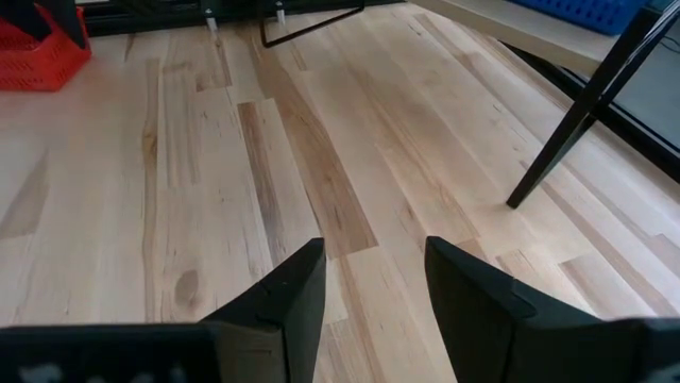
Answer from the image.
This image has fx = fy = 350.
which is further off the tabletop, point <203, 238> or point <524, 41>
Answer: point <524, 41>
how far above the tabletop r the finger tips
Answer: 15.5 centimetres
